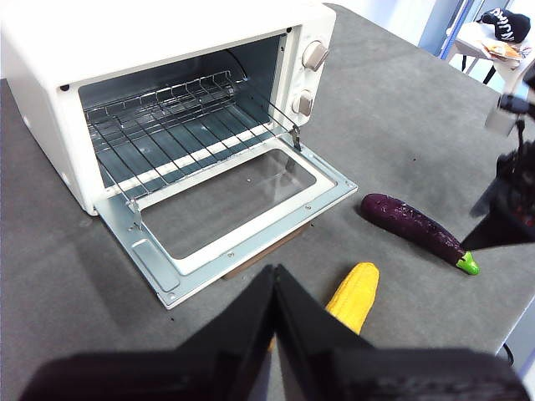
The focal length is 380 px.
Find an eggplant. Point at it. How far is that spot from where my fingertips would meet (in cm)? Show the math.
Where the fingertips would meet: at (276, 292), depth ≈ 12.3 cm
Eggplant: at (383, 210), depth ≈ 51.4 cm
Ahead = object depth - fingertip depth = 51.4 - 12.3 = 39.1 cm
Right of the fingertips ≈ 14.7 cm
Down from the fingertips ≈ -1.6 cm
Total distance = √(ahead² + right² + down²) = √(39.1² + 14.7² + (-1.6)²) = 41.8 cm
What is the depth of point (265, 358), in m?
0.10
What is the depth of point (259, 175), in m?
0.57
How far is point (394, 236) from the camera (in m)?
0.53
